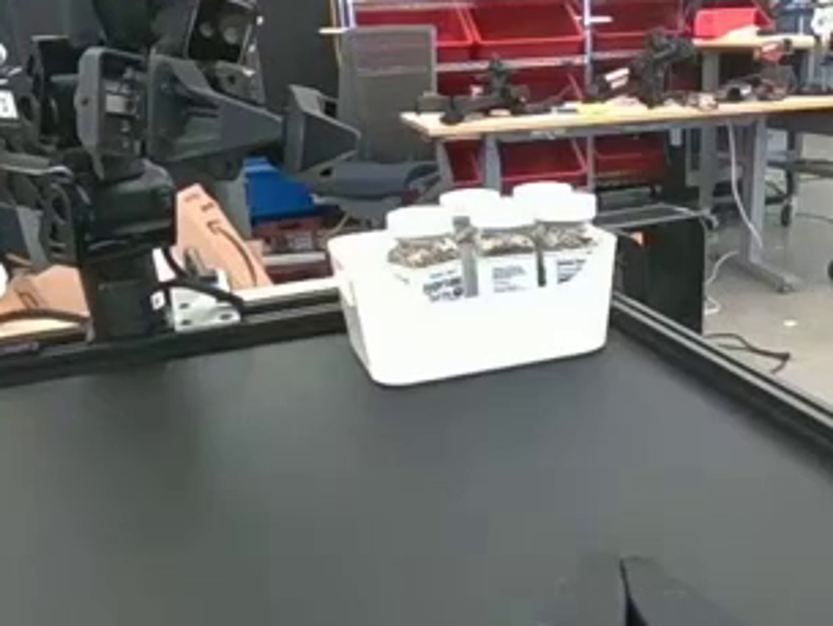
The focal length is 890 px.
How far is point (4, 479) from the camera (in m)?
0.514
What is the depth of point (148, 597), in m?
0.396
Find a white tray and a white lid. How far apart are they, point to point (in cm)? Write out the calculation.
White tray: at (427, 340), depth: about 62.3 cm
White lid: at (413, 220), depth: about 61.3 cm
Gap in the image plane: about 8.2 cm
Depth gap = 62.3 - 61.3 = 1.0 cm
Total distance = sqrt(gap in the image plane^2 + depth gap^2) = sqrt(8.2^2 + 1.0^2) = 8.3 cm
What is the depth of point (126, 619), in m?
0.382
